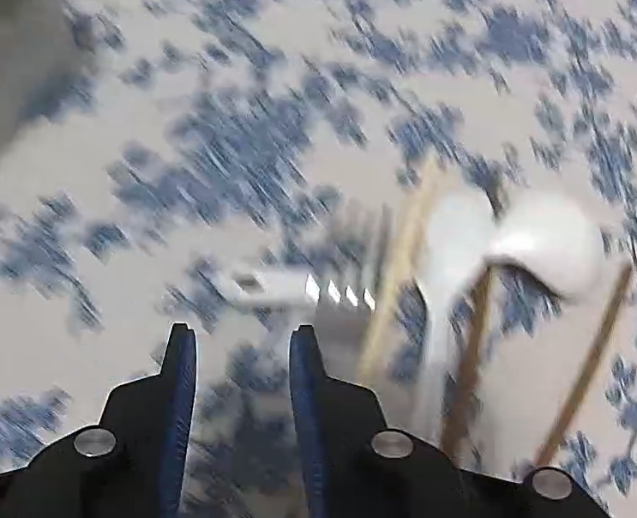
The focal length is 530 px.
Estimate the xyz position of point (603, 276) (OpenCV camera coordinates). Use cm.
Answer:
(13.0, 1.0, 21.6)

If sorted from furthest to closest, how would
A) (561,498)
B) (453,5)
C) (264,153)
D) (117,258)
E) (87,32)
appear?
1. (453,5)
2. (87,32)
3. (264,153)
4. (117,258)
5. (561,498)

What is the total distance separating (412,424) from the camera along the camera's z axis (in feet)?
0.565

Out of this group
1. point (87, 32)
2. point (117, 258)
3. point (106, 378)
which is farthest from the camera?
point (87, 32)

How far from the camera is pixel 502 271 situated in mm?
210

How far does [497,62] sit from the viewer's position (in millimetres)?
277

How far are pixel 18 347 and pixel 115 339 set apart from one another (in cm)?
3.8

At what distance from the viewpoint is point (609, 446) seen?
0.179 meters

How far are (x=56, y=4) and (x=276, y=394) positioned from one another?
7.67 inches

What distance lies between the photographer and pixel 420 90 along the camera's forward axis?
0.841 feet

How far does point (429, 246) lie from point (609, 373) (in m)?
0.097

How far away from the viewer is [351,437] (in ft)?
0.285

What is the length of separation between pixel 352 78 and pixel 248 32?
0.063m

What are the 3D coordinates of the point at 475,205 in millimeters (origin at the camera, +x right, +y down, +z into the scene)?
(63, -20, 203)

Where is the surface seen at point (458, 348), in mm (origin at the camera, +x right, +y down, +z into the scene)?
(53, 34, 191)

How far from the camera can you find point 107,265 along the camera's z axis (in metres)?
0.190

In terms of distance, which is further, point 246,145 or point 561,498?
point 246,145

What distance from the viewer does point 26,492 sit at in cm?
6.3

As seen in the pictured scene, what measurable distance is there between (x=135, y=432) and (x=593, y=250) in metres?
0.190

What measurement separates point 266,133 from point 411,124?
6.9cm

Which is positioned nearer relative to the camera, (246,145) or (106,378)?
(106,378)

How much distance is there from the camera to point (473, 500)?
7.6 cm

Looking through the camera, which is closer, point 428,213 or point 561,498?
point 561,498
